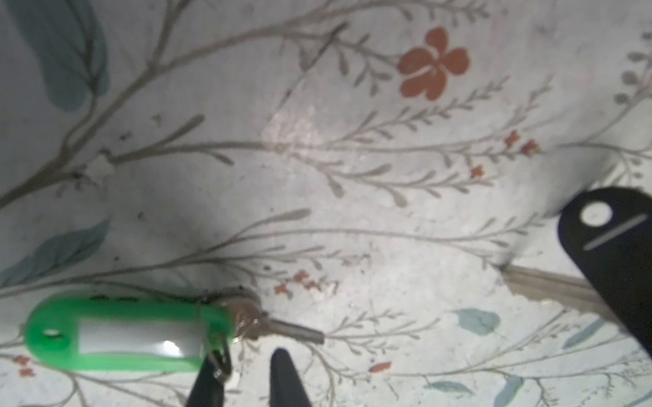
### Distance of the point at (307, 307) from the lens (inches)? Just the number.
4.3

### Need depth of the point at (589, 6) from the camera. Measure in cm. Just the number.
8.2

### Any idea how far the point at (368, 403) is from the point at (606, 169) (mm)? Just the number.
105

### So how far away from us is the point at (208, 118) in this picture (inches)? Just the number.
2.5

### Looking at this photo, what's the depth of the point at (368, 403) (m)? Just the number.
0.155

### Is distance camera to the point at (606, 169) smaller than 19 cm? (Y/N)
Y.

